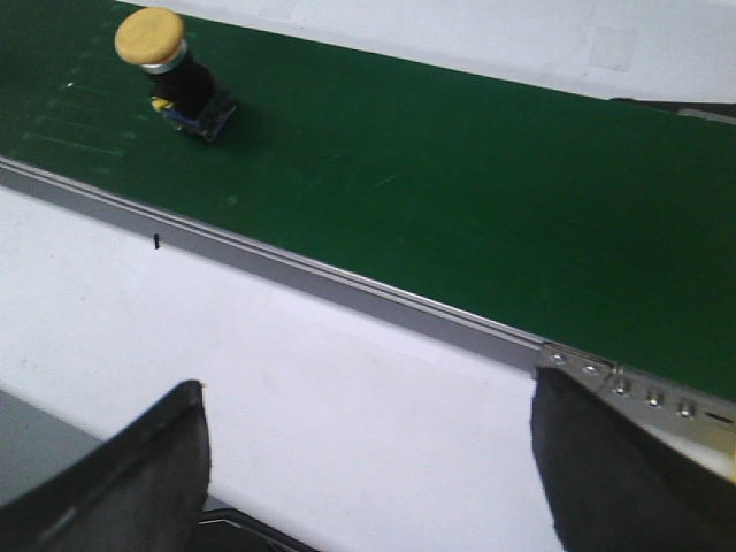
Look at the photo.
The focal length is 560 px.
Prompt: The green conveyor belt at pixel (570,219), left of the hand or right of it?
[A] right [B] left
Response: A

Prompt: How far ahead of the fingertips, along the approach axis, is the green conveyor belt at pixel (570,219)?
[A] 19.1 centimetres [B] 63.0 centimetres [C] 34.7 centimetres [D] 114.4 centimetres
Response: A

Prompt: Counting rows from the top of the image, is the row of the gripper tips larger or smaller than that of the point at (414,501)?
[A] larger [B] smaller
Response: B

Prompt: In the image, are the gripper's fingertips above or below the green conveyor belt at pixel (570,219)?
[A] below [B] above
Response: A

